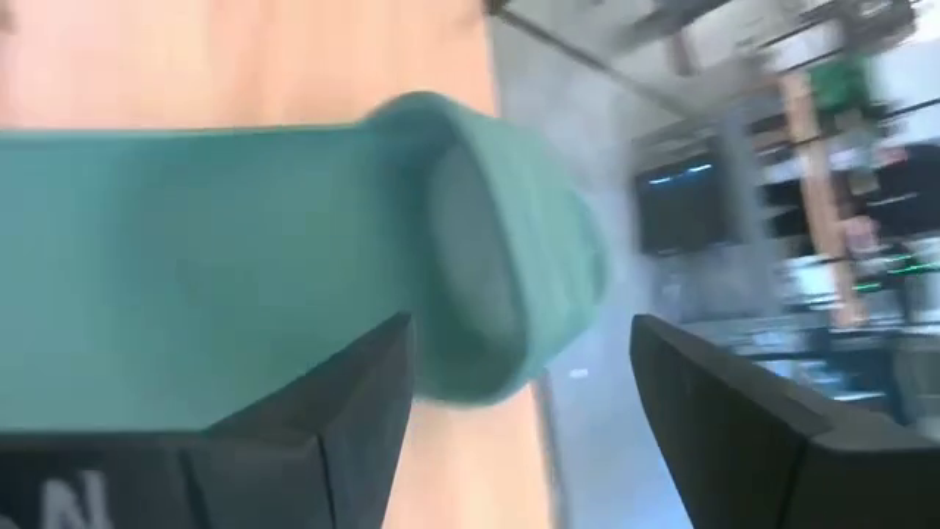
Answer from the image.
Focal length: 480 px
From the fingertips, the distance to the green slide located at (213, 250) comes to 4 inches.
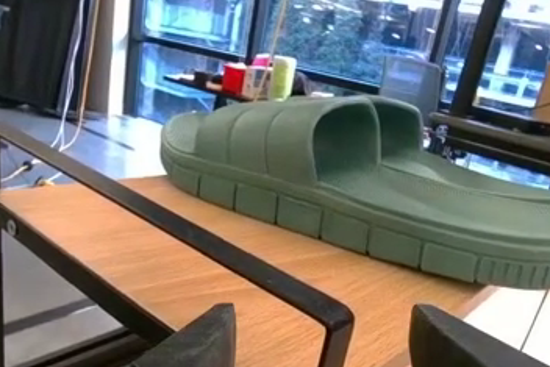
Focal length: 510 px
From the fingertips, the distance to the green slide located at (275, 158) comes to 5 inches.
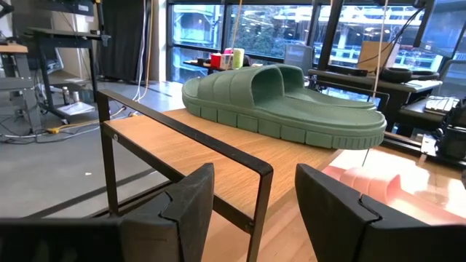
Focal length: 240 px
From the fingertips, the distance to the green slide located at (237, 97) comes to 5 inches.
